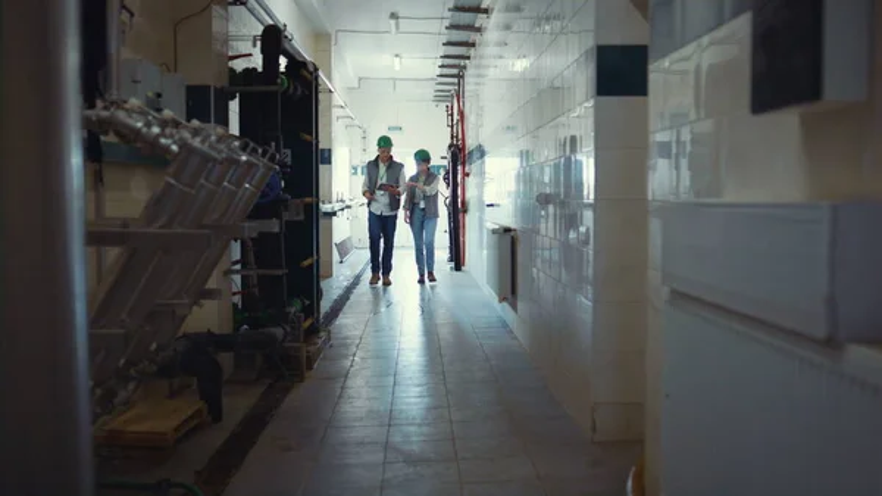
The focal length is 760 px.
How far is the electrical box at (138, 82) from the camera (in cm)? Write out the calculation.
Opposite edges: (150, 61), (150, 107)
True size: about 19.4 cm
Apparent size = 107 - 61 = 46 px
Distance from the camera = focal length * true size / apparent size = 760 * 19.4 / 46 = 320.5 cm
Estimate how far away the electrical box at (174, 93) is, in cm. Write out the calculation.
Opposite edges: (178, 73), (177, 116)
True size: about 20.6 cm
Apparent size = sqrt((178 - 177)^2 + (116 - 73)^2) = 43 px
Distance from the camera = focal length * true size / apparent size = 760 * 20.6 / 43 = 364.1 cm
